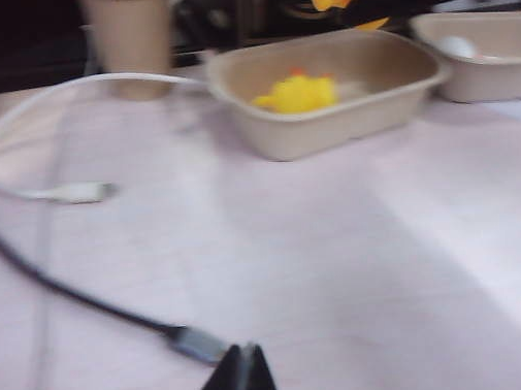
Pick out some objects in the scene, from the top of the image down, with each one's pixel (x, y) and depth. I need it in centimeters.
1. white ball: [454, 45]; 43.5 cm
2. beige plastic bin: [383, 78]; 42.6 cm
3. yellow rubber chicken toy: [299, 93]; 36.0 cm

